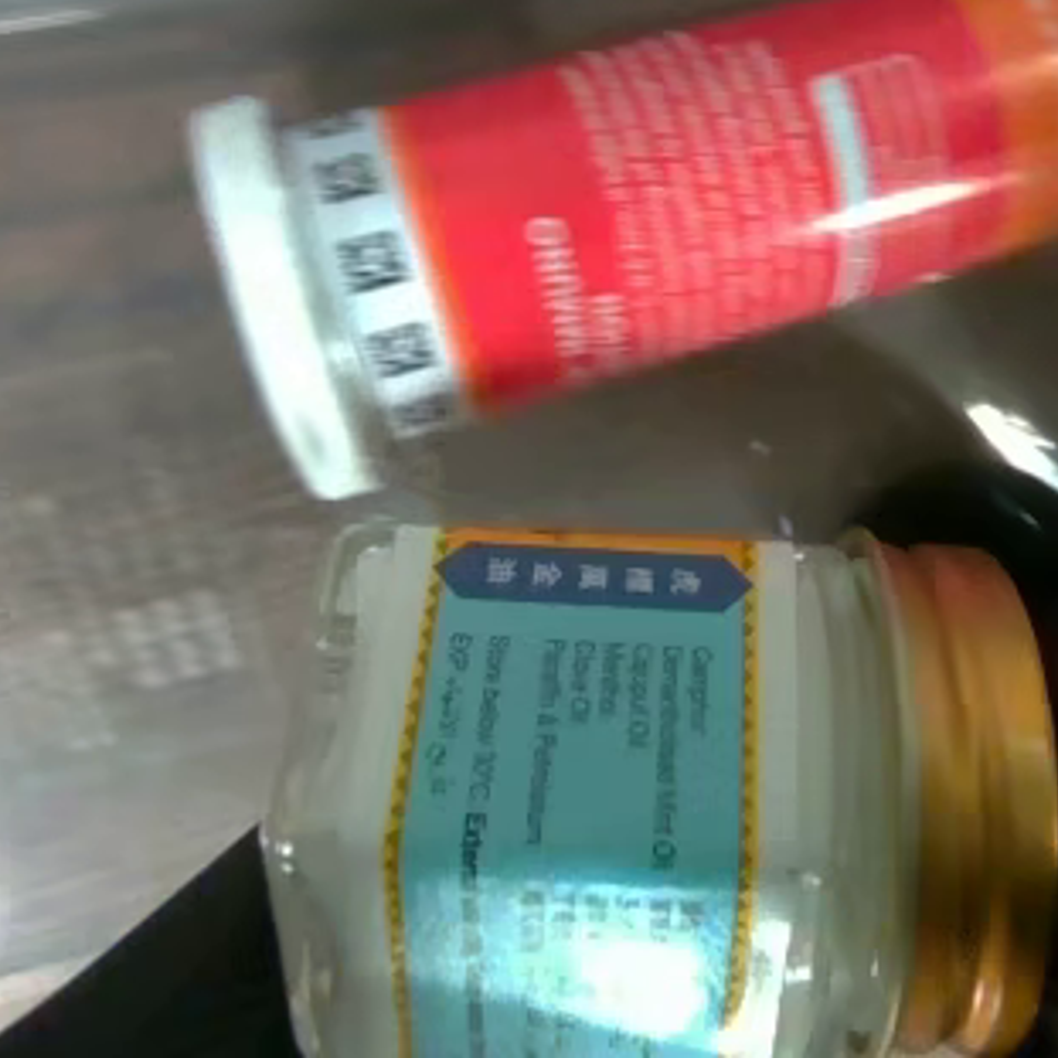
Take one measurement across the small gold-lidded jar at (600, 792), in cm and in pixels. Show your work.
Real span: about 4.9 cm
Edge pixels: (280, 792), (1056, 792)
Apparent span = 1056 - 280 = 776 px
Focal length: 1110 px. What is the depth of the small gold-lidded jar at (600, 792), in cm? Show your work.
Distance from the camera = focal length * real span / apparent span = 1110 * 4.9 / 776 = 7.0 cm
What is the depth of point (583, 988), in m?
0.067
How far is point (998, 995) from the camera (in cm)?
6.9
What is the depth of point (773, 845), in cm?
6.5
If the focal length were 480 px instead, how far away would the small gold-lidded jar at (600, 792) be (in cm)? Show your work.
Distance from the camera = focal length * real span / apparent span = 480 * 4.9 / 776 = 3.0 cm
